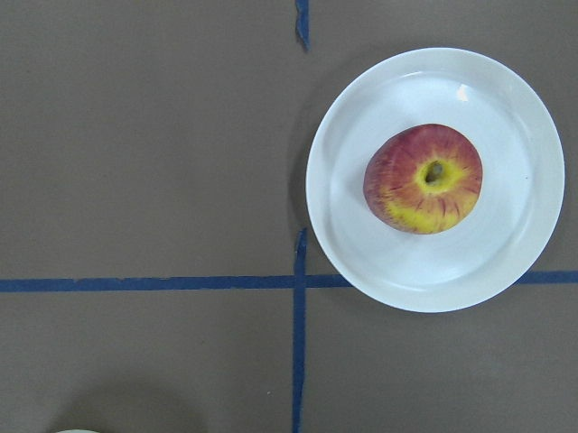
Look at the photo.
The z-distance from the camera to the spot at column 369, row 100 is 299 millimetres.
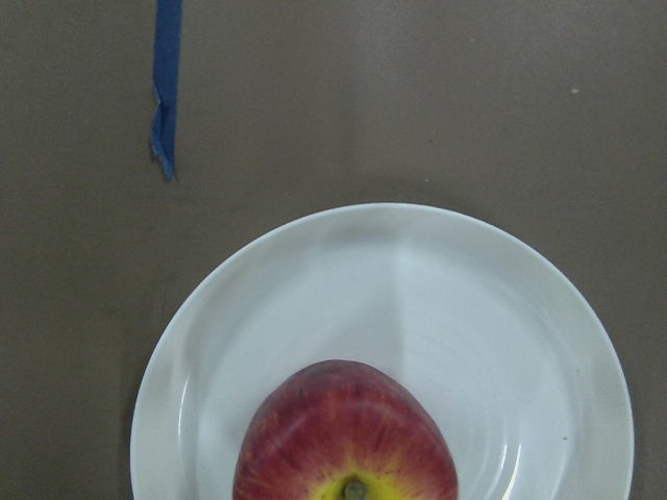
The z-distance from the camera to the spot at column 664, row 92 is 195 millimetres.
